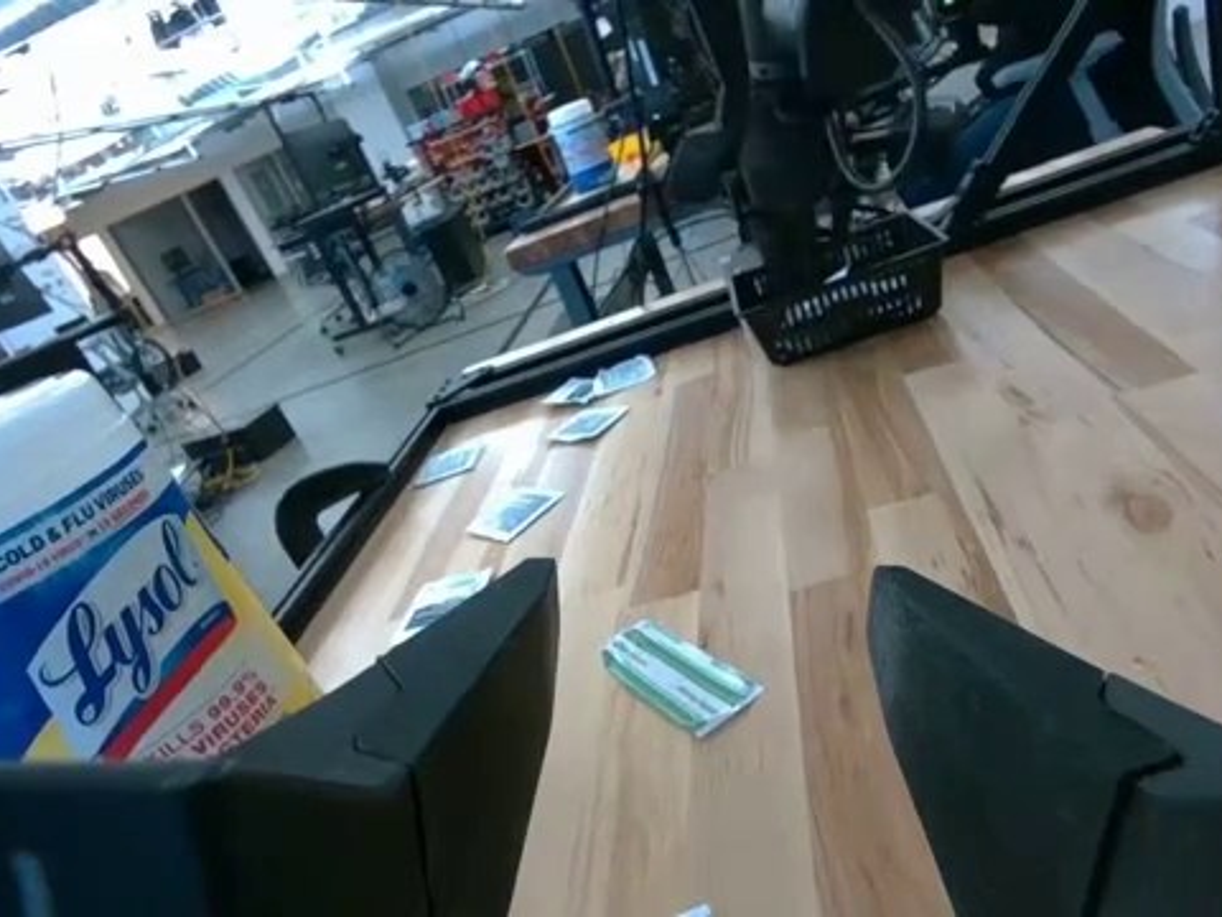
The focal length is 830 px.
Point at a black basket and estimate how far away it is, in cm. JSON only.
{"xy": [884, 294], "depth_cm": 63.3}
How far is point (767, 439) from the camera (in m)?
0.550
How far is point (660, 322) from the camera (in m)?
0.845
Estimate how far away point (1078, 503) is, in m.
0.376
